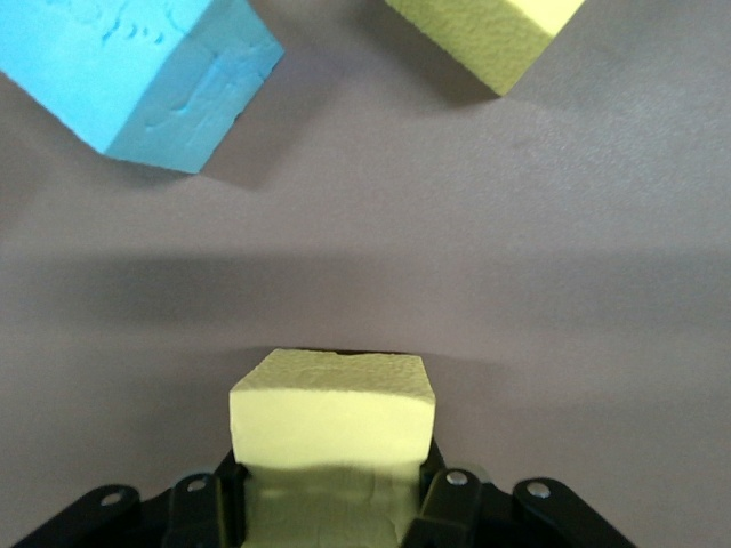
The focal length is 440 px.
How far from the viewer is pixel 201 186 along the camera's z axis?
0.18 m

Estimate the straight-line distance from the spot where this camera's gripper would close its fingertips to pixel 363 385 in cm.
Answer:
4.5

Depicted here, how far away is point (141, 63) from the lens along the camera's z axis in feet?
0.40

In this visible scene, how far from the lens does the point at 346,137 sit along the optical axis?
177mm

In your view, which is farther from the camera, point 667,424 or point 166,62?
point 667,424

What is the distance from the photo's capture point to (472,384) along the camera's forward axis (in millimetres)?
188

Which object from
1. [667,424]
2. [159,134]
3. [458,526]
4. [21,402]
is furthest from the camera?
[21,402]

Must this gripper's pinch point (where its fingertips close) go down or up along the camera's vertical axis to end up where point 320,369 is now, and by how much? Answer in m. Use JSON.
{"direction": "up", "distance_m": 0.028}

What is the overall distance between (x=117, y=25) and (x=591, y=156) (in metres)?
0.17

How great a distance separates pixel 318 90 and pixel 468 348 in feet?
0.40

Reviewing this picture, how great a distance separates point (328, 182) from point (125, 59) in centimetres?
8.1

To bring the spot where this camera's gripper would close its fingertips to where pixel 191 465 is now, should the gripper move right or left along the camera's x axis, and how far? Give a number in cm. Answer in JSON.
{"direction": "left", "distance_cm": 7.1}

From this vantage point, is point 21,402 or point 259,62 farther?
point 21,402

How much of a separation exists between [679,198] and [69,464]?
0.29 m

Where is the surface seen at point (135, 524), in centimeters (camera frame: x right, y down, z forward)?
(-5.6, 6.0, 10.5)

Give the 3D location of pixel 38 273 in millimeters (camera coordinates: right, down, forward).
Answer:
(-148, -1, 197)

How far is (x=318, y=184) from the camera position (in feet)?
0.59

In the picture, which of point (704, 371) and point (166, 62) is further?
point (704, 371)

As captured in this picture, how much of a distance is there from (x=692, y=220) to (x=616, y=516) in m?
0.13

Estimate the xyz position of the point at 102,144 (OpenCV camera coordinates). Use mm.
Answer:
(-76, -38, 126)

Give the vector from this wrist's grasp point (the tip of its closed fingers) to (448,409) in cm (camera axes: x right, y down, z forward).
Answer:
(4.5, -0.2, 2.7)

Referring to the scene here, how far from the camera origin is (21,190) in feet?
0.63

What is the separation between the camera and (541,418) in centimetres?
18.8

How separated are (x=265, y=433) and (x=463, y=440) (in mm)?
103

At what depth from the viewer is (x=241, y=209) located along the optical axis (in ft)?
0.60

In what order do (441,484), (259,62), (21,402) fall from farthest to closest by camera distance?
(21,402), (259,62), (441,484)

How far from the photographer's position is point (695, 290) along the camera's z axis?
0.575 feet
